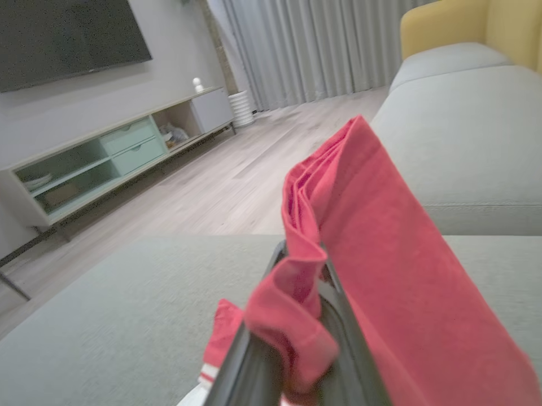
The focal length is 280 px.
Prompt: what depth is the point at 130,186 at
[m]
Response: 2.53 m

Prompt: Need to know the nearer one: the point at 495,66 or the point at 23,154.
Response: the point at 495,66

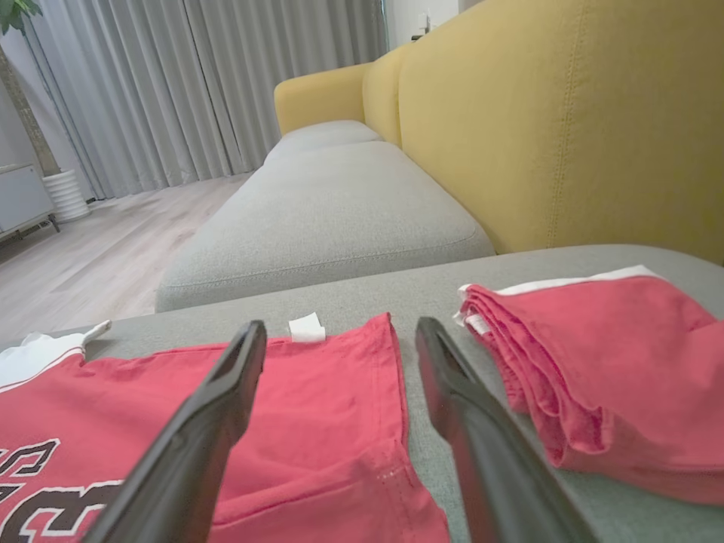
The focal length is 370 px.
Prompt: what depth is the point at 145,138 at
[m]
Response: 3.37 m

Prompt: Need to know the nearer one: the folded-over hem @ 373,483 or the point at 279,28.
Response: the folded-over hem @ 373,483

